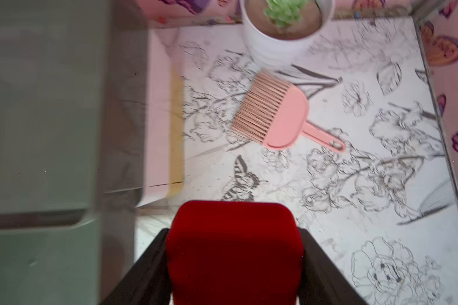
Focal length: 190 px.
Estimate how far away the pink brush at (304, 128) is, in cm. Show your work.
Physical size ≈ 19.4 cm
Edge pixels: (245, 98), (344, 149)
Size in the image = √((344 − 245)² + (149 − 98)²) = 111 px
Depth = focal length × physical size ÷ size in the image = 190 × 19.4 ÷ 111 = 33.2 cm
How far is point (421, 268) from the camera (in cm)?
30.9
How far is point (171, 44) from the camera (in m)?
0.387
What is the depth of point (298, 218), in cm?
32.3
